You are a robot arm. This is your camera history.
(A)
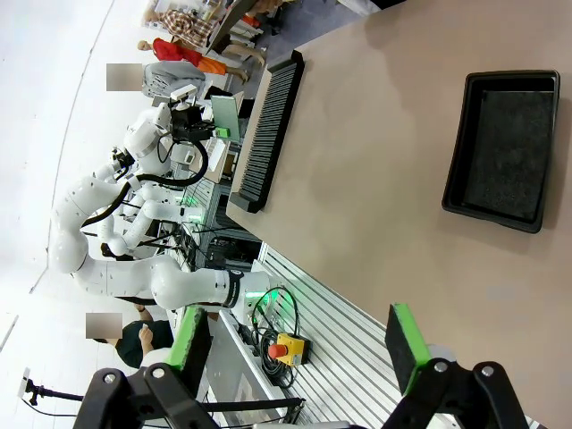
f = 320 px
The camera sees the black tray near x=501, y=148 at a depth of 325 mm.
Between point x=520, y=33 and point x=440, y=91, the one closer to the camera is point x=520, y=33.
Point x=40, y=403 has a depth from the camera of 2101 mm.
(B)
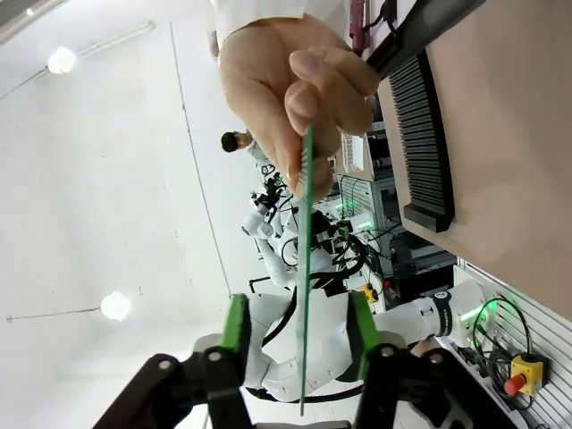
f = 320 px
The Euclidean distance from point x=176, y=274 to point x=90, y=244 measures 1587 mm.
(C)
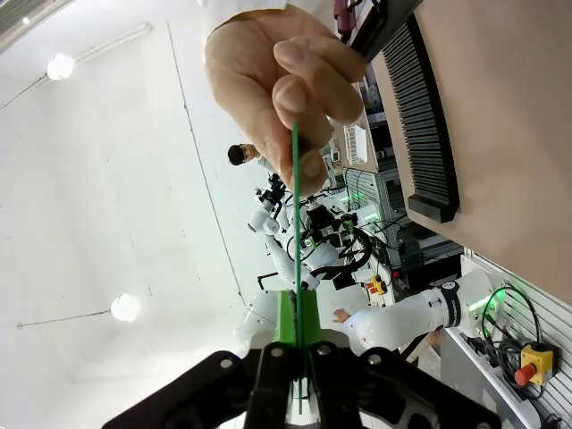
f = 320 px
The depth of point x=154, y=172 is 4676 mm.
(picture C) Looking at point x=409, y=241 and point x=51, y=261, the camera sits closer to point x=409, y=241.
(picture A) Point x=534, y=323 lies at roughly 258 mm from the camera.
